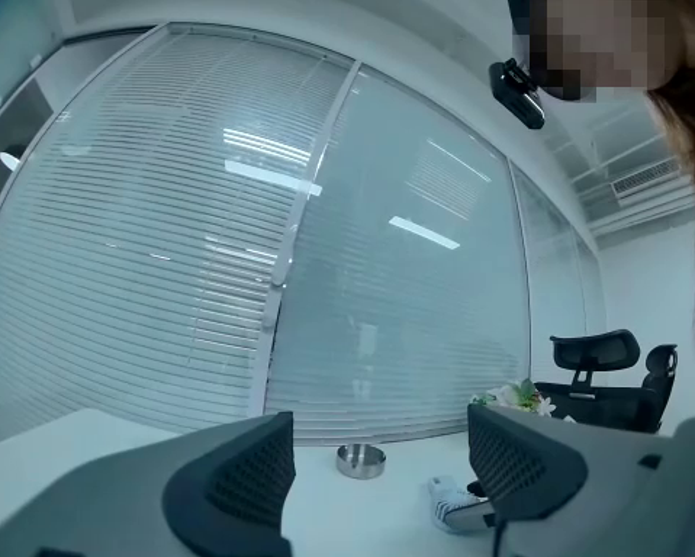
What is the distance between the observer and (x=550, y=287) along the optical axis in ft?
3.218

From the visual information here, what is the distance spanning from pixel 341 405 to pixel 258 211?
0.529m

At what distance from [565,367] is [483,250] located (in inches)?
23.26

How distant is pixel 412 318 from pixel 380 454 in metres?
0.375

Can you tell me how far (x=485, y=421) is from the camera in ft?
0.212

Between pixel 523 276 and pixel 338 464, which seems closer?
pixel 338 464

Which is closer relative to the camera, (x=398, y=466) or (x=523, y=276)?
(x=398, y=466)

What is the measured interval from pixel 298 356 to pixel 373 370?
0.659ft

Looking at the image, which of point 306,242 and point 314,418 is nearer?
point 314,418

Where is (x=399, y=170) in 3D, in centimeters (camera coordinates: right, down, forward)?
(18.0, -39.7, 74.4)

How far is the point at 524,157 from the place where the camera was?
1.263m

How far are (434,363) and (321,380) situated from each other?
0.351 metres

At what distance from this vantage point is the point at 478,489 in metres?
0.205

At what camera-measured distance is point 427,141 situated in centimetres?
85.5

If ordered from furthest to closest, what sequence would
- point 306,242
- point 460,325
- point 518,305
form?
1. point 518,305
2. point 460,325
3. point 306,242

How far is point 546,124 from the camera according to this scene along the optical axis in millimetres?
1491

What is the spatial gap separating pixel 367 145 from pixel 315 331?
651mm

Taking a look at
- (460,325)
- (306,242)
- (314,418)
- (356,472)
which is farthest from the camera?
(460,325)

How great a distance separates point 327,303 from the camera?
21.42 inches

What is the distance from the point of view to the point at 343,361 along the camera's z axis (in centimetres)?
52.2

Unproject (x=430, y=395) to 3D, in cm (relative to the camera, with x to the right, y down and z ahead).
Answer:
(24.5, 35.5, 57.7)

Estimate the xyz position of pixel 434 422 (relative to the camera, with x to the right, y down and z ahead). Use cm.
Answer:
(26.1, 44.9, 55.9)

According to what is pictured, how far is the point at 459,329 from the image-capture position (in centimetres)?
66.5
